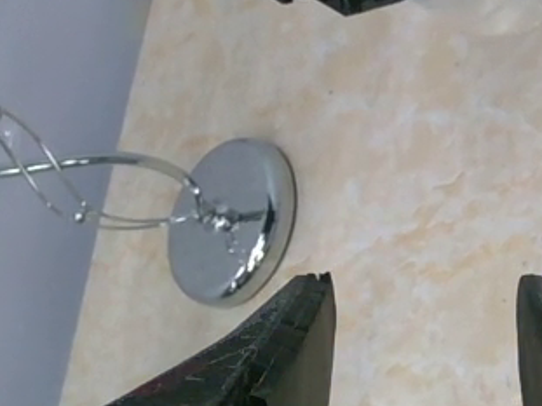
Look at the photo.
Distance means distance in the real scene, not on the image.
Measured point to point, the spot at 216,246 and the spot at 142,330 are 5 inches apart.
Measured point to point, the spot at 21,382 and the spot at 429,270 are 21 inches apart.
Measured point to point, the spot at 81,359 and the spot at 264,68 are 14 inches apart.
Seen from the camera, the spot at 429,270 lies at a depth of 20 inches.
From where the picture was taken, the spot at 81,359 is about 32 inches away.
The distance from the camera to the spot at 142,330 is 29 inches.
